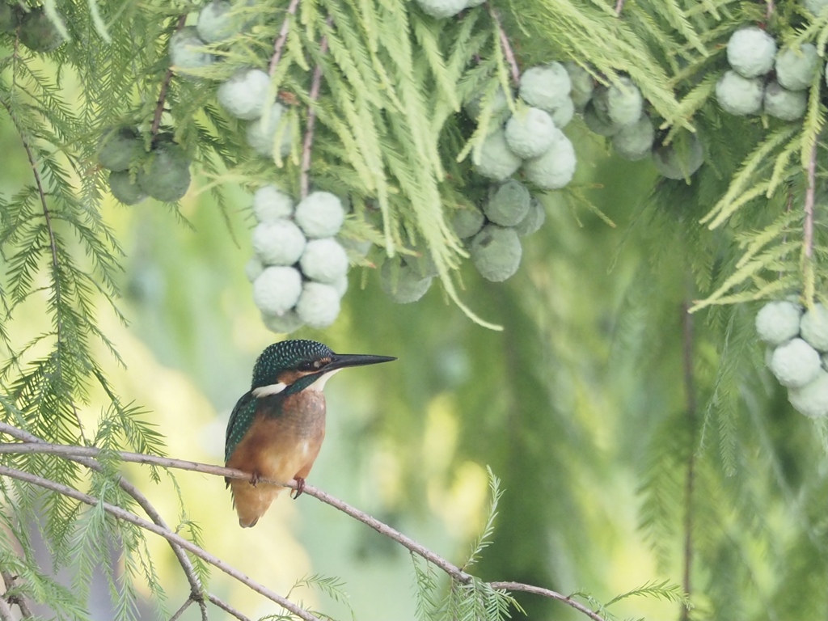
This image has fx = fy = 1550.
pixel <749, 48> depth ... 58.4 cm
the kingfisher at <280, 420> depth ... 90.6 cm
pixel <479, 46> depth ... 58.5 cm
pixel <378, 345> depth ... 108.2 cm
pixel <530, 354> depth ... 108.9 cm
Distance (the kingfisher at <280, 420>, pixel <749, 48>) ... 41.4 cm
